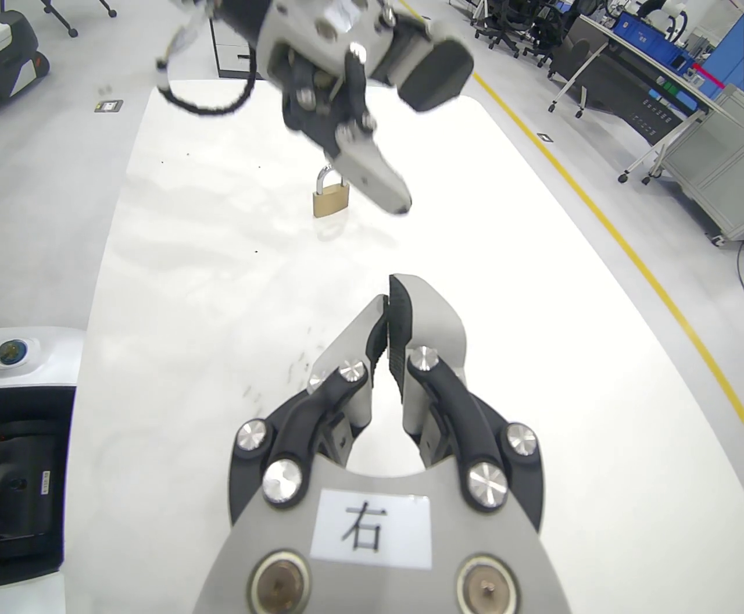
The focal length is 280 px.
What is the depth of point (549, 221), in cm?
40.4
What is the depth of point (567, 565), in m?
0.184
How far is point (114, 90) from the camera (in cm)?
153.1
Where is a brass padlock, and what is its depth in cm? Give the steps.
Location: (332, 199)
Edge pixels: (316, 191), (349, 191)
Apparent span = 349 - 316 = 33 px
True span ~ 3.9 cm
Distance from the camera = focal length * true span / apparent span = 280 * 3.9 / 33 = 33.1 cm
